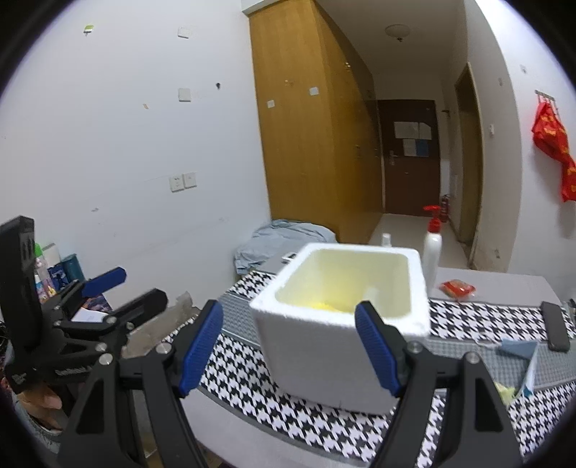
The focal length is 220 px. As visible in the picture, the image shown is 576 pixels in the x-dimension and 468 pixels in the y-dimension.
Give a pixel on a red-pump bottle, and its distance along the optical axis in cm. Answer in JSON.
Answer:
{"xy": [432, 252], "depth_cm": 36.3}

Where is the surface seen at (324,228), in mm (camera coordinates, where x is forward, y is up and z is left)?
(1534, 117, -255)

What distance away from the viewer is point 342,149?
1.504 m

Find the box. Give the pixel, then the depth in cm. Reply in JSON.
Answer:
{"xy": [324, 364], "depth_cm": 19.7}

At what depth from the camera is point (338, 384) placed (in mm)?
203

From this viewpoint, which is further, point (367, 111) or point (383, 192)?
point (383, 192)

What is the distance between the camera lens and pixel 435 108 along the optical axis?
2.476 m

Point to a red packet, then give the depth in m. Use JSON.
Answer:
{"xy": [457, 288], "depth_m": 0.374}

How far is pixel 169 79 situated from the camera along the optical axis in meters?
0.834

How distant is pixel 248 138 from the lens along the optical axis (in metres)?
1.469

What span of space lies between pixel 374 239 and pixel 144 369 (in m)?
2.873

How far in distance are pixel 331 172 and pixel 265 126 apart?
0.638m

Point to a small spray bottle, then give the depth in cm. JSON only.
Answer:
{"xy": [386, 239], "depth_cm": 44.2}

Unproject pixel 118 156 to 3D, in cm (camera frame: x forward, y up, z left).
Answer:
(73.3, 41.2, 78.7)

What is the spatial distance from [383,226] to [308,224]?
193.8 centimetres

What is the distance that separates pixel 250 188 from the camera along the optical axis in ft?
5.134

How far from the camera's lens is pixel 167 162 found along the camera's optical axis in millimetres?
980

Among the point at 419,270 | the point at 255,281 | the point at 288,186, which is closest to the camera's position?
the point at 419,270

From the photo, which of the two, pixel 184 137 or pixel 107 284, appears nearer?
pixel 107 284

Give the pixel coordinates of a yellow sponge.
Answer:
(326, 305)

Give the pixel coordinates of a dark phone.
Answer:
[556, 326]

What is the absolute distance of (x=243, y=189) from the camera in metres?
1.502

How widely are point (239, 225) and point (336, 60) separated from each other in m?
1.573
